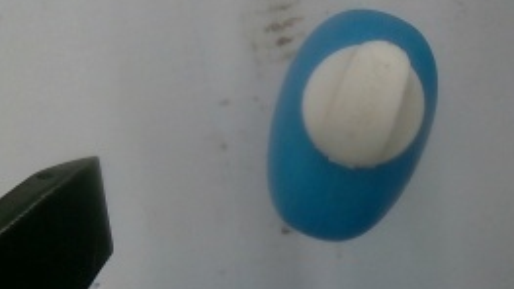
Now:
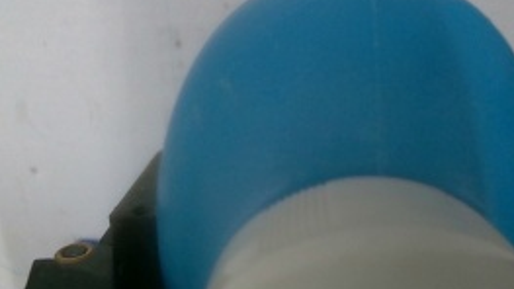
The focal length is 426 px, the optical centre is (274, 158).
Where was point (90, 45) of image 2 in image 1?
[148, 160]
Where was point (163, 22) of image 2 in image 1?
[209, 130]
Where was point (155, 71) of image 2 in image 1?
[205, 173]
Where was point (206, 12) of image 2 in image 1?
[245, 116]
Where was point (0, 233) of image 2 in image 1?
out of view
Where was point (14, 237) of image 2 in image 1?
out of view
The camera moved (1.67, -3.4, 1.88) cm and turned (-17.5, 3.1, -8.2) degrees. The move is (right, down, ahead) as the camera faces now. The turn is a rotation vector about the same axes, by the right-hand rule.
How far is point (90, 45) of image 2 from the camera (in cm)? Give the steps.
Match in image 1: (148, 160)
Lens distortion: small
With the camera's turn undone = (148, 160) rotated by (17.5, -3.1, 8.2) degrees = (126, 3)
Shift in y = 3 - 45 = -42 px
Pixels from centre = 3 - 158 = -155 px
Depth = (focal length * move down - pixels from centre * move ahead) / shift = (426 * (-3.4) - (-155) * 1.88) / (-42) = (-1448.4 - (-291.4)) / (-42) = -1157 / (-42) = 27.5 cm
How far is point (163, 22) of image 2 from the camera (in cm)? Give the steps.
Match in image 1: (209, 130)
Lens distortion: small
With the camera's turn undone = (209, 130) rotated by (17.5, -3.1, 8.2) degrees = (194, -20)
Shift in y = -20 - 22 = -42 px
Pixels from centre = -20 - 158 = -178 px
Depth = (focal length * move down - pixels from centre * move ahead) / shift = (426 * (-3.4) - (-178) * 1.88) / (-42) = (-1448.4 - (-334.64)) / (-42) = -1113.76 / (-42) = 26.5 cm
